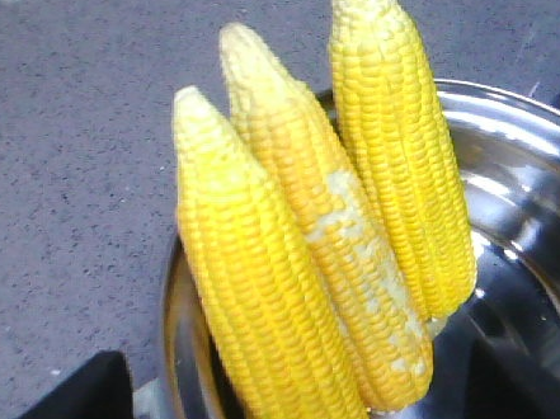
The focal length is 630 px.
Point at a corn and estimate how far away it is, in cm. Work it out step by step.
Pixel: (263, 293)
Opposite edges: (207, 321), (320, 282)
Span in the image = sqrt((320 - 207)^2 + (321 - 282)^2) = 120 px
Physical span: about 4.5 cm
Depth = focal length * physical span / span in the image = 630 * 4.5 / 120 = 23.6 cm
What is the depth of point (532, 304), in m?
0.340
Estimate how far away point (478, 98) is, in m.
0.309
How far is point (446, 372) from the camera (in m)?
0.342
